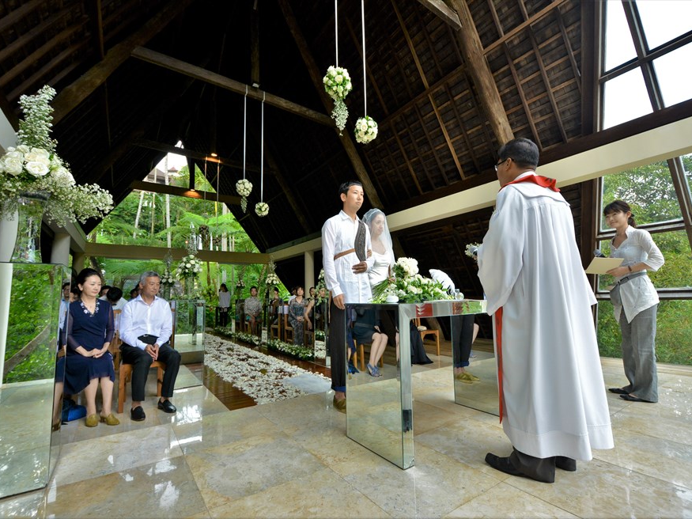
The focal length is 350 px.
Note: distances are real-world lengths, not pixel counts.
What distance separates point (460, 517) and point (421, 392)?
2.10 meters

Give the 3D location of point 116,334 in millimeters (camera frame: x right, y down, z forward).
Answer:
(-3115, 1015, 4755)

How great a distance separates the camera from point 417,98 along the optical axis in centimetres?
667

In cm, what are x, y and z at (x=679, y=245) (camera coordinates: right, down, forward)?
(491, -20, 502)

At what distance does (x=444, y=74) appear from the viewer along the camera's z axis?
620 centimetres

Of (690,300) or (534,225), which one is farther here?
(690,300)

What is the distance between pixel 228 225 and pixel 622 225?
54.6 ft

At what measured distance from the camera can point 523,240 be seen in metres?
1.78

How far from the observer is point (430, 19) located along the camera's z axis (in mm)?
5869

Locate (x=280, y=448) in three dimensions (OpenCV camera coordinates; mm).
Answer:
(-408, 1180, 2165)

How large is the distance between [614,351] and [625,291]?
3.19 metres

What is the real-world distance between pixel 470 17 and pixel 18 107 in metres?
6.38

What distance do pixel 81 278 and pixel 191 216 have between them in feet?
50.2

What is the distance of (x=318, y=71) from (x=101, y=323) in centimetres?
705

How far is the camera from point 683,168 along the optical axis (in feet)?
15.2

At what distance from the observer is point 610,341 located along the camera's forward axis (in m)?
5.60

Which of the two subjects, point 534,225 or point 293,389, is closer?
point 534,225

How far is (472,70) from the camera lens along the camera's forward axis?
554 centimetres

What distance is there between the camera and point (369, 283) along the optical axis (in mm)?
3122

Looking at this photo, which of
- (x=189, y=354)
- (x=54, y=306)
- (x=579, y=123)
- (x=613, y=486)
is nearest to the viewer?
(x=613, y=486)

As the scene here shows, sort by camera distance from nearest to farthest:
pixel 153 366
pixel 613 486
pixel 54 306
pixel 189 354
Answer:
pixel 613 486 → pixel 54 306 → pixel 153 366 → pixel 189 354

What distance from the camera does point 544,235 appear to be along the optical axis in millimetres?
1782
